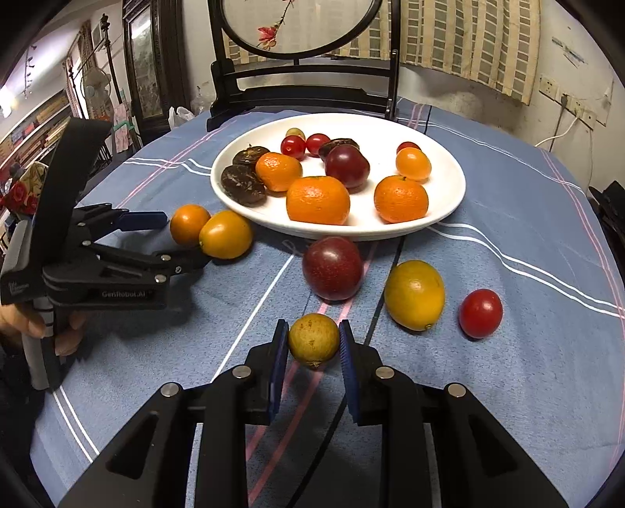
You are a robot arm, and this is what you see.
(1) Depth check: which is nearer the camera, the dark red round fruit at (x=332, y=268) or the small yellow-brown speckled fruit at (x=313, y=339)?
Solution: small yellow-brown speckled fruit
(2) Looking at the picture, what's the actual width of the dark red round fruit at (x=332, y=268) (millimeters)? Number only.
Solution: 35
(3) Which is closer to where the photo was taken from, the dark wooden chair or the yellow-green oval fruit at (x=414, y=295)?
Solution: yellow-green oval fruit
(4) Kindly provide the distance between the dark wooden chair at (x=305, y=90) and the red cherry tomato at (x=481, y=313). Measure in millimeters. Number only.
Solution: 433
